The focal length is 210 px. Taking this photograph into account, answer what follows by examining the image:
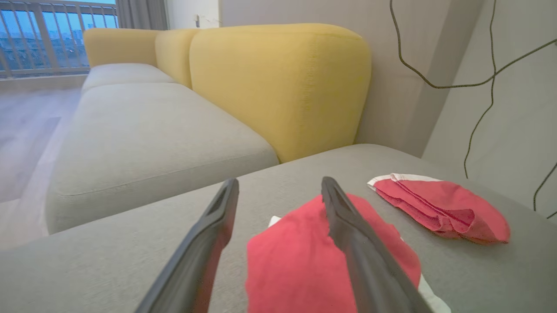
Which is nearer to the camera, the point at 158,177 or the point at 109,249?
the point at 109,249

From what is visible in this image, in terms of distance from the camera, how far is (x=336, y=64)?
0.557 meters

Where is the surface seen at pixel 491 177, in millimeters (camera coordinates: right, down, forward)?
(629, 81, 600)

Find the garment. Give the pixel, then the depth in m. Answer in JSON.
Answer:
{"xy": [304, 256], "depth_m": 0.146}

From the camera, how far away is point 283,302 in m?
0.139

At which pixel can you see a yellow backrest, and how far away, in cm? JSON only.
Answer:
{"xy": [278, 82], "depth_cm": 61.0}

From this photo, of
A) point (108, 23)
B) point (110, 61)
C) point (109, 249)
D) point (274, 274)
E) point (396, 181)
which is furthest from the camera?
point (108, 23)

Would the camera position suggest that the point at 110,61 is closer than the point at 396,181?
No

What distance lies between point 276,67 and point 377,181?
1.360ft

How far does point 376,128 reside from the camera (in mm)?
690

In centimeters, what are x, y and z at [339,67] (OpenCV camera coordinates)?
(16.5, -22.1, 56.6)

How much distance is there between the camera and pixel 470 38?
0.578 meters

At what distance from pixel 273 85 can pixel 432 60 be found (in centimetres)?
42.8

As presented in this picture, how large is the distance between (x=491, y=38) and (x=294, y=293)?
2.621 feet

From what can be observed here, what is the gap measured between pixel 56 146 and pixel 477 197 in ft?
5.890

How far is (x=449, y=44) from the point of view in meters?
0.546

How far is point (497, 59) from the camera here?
54.1 centimetres

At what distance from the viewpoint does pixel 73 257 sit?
0.803 feet

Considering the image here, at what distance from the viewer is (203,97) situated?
1132 mm
